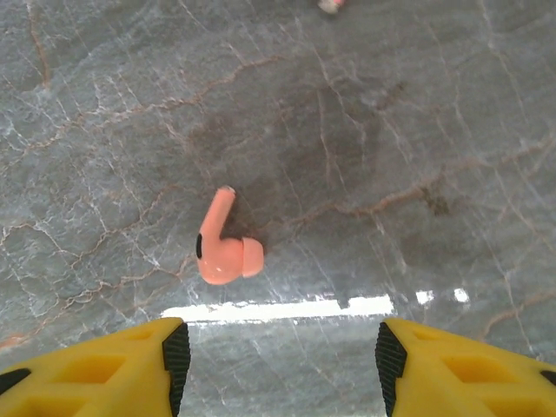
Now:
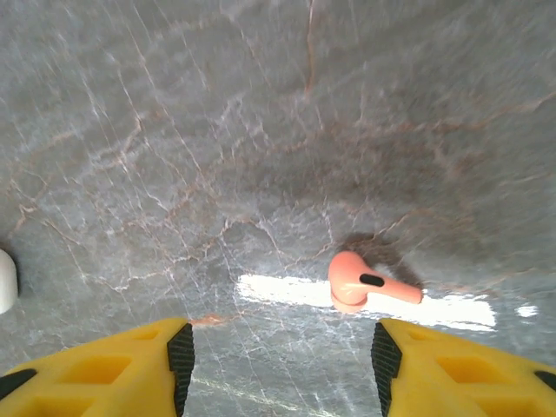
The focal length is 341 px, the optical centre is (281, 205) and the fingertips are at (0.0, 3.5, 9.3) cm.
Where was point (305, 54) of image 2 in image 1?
[34, 47]
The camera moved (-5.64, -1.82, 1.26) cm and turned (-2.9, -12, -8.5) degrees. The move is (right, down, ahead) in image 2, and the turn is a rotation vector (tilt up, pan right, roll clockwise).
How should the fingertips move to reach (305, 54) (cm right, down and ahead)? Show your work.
Match in image 1: (34, 47)
Lens distortion: small
With the camera's turn undone = (34, 47) rotated by (2.9, 12, 8.5) degrees = (149, 17)
Shift in x = 149 - 305 = -156 px
Pixels from centre = 149 - 281 = -132 px
Depth = (focal length * move right - pixels from centre * move ahead) / shift = (341 * (-5.64) - (-132) * 1.26) / (-156) = (-1923.24 - (-166.32)) / (-156) = -1756.92 / (-156) = 11.3 cm
Right of the camera = (x - centre x) * depth / focal length = (305 - 281) * 11.3 / 341 = 0.8 cm
Down from the camera = (y - centre y) * depth / focal length = (54 - 205) * 11.3 / 341 = -5.0 cm
Offset = (right, down, depth) - fingertips = (0.8, -5.0, 11.3) - (0.0, 3.5, 9.3) = (0.8, -8.5, 2.0) cm
Would closing now pinch that exact spot? no
